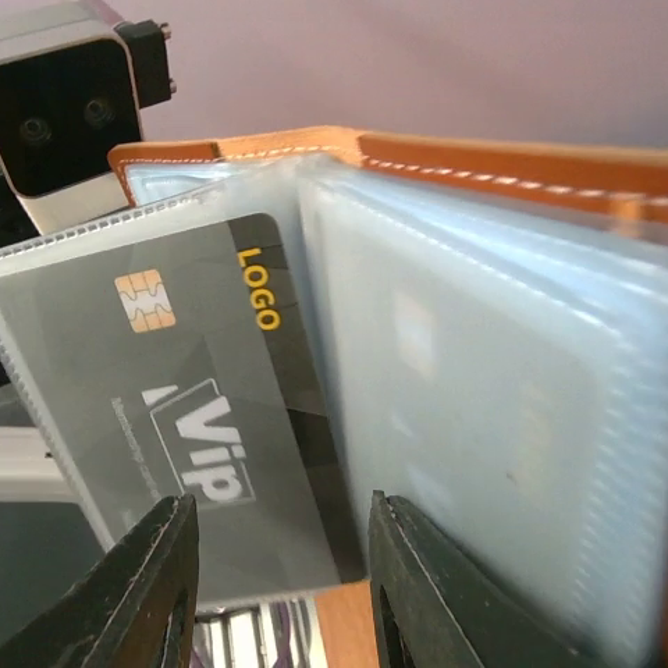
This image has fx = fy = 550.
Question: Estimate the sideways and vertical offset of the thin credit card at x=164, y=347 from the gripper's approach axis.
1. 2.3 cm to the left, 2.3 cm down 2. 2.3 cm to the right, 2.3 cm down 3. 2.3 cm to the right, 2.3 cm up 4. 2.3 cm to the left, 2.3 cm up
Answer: 4

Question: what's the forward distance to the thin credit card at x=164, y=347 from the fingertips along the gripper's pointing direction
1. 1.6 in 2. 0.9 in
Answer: 2

